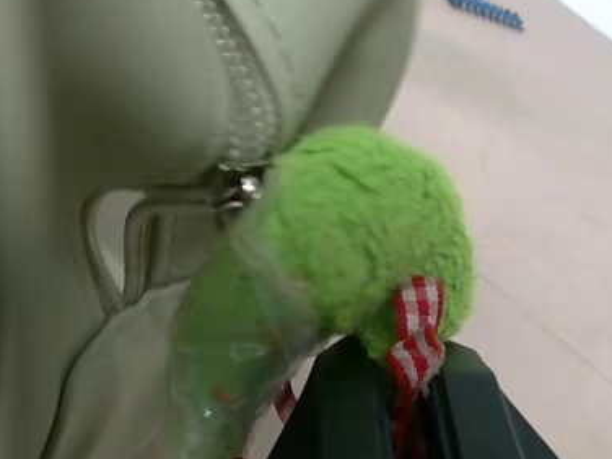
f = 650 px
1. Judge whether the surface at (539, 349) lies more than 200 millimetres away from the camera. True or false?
True.
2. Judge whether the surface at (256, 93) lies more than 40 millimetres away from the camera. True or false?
True.
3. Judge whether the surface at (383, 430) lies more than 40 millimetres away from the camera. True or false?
True.
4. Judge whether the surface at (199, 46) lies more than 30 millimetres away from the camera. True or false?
True.
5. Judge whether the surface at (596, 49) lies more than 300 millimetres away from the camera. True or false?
True.
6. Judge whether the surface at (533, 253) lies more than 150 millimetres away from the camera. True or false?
True.
